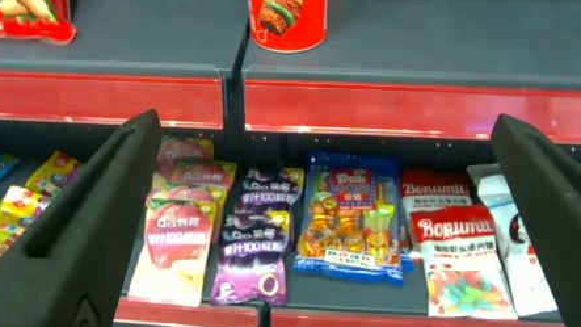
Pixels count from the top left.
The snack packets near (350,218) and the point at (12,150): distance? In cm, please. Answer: 67.2 centimetres.
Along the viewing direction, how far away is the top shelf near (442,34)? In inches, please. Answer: 14.4 inches.
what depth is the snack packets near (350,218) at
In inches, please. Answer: 27.2 inches.
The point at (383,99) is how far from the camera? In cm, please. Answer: 32.2 centimetres.
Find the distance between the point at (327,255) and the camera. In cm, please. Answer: 65.0 centimetres.
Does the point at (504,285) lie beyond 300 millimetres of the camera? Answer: Yes.
